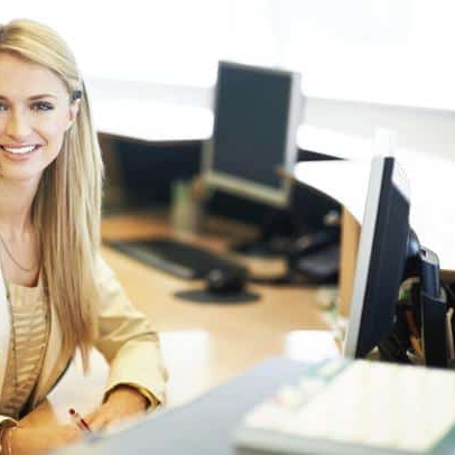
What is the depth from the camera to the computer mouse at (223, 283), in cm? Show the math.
Opposite edges: (205, 281), (246, 282)
Actual span parallel to the image plane ≈ 8.1 cm
Span in pixels = √((246 − 205)² + (282 − 281)²) = 41 px
Focal length ≈ 1700 px
Depth = focal length × actual span ÷ span in pixels = 1700 × 8.1 ÷ 41 = 335.9 cm
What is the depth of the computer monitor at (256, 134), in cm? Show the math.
Opposite edges: (264, 66), (243, 197)
Actual span parallel to the image plane ≈ 29.3 cm
Span in pixels = √((264 − 243)² + (197 − 66)²) = 133 px
Depth = focal length × actual span ÷ span in pixels = 1700 × 29.3 ÷ 133 = 374.5 cm
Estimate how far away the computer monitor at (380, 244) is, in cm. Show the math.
Opposite edges: (392, 156), (363, 358)
Actual span parallel to the image plane ≈ 23.6 cm
Span in pixels = √((392 − 363)² + (358 − 156)²) = 204 px
Depth = focal length × actual span ÷ span in pixels = 1700 × 23.6 ÷ 204 = 196.7 cm
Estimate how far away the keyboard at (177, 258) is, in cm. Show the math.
Opposite edges: (128, 240), (247, 276)
Actual span parallel to the image plane ≈ 27.0 cm
Span in pixels = √((247 − 128)² + (276 − 240)²) = 124 px
Depth = focal length × actual span ÷ span in pixels = 1700 × 27.0 ÷ 124 = 370.2 cm
